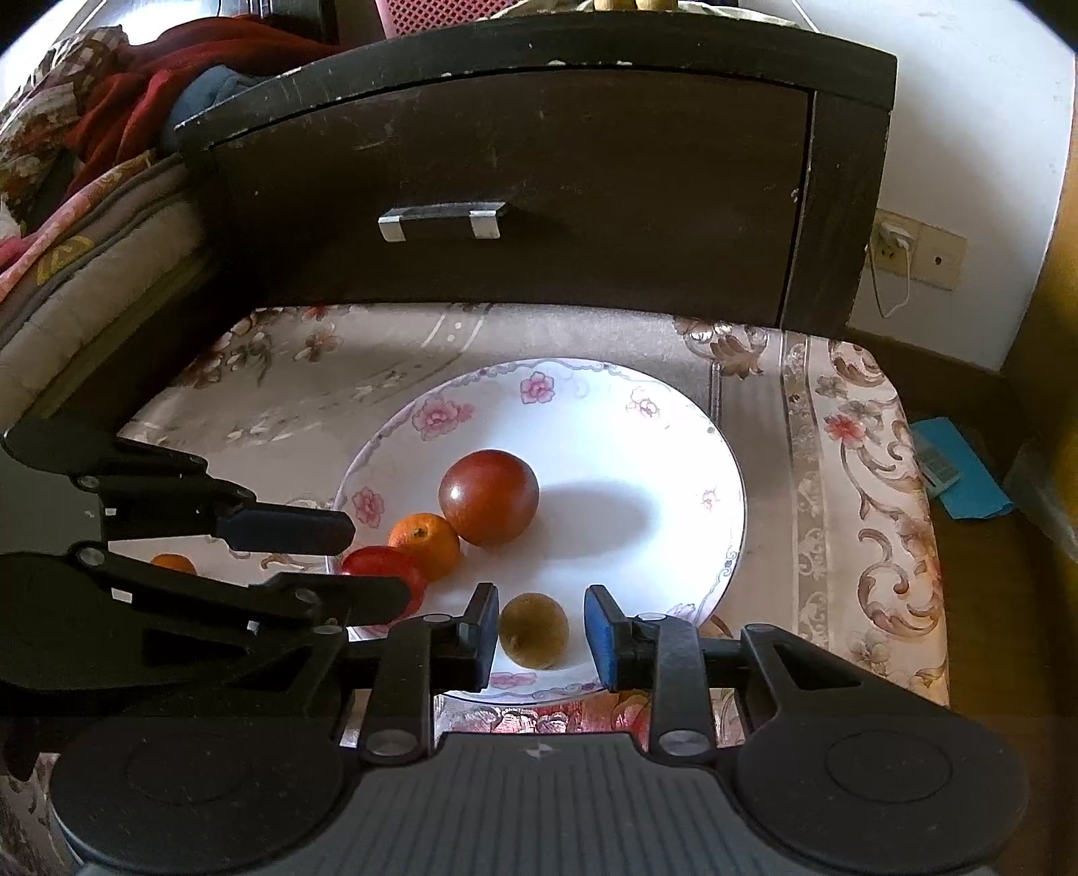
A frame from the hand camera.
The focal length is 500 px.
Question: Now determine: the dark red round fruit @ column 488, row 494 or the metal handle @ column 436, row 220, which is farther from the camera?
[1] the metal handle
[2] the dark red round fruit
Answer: 1

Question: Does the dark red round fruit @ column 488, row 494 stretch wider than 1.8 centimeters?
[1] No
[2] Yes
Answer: 2

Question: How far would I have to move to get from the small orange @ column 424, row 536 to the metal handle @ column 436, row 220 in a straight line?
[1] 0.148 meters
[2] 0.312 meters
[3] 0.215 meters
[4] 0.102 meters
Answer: 3

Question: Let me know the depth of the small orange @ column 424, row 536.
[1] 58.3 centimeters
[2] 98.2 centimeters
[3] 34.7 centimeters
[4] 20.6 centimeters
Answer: 4

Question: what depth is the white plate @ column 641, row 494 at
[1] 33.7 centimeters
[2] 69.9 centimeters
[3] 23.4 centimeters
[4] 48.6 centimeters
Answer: 3

